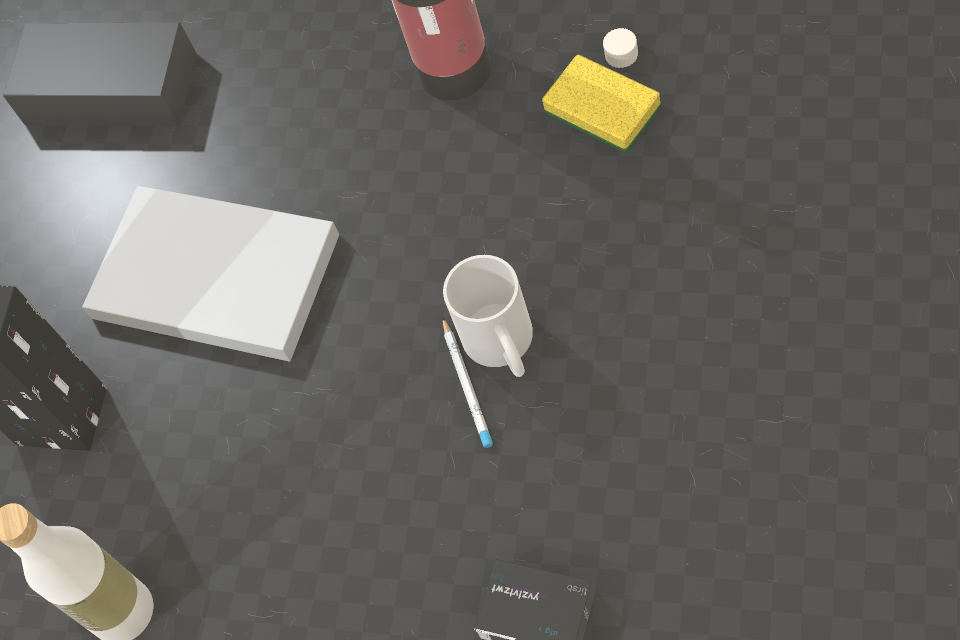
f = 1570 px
- What depth would a depth sensor at the camera report for the mug at (485,298)? Reply in plain English.
- The depth is 1.46 m.
- Depth-wise, the box at (212,272) or the bottle at (77,575): which comes first? Reply in plain English.
- The bottle is the nearer one.
- please estimate depth for the pencil at (467,386)
Reply in plain English.
- About 1.43 m from the camera.
- Compute the depth of the spot at pixel (327,221) in camera coordinates. Reply in plain English.
- Roughly 1.52 m.
- What's the range from the camera to the spot at pixel (457,366)? Reply in plain English.
- Roughly 1.44 m.
